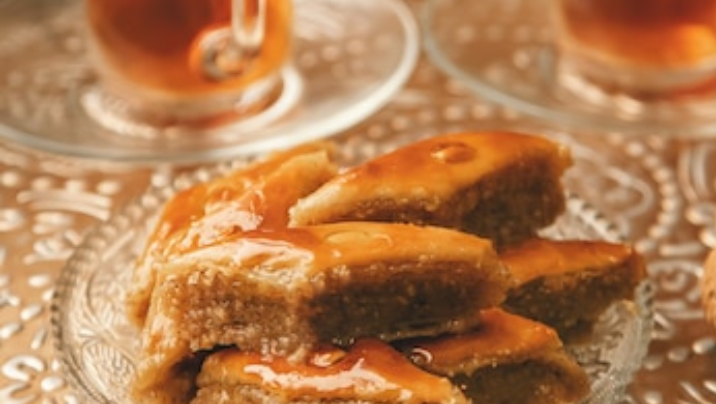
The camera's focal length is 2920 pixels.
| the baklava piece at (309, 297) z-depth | 642 millimeters |
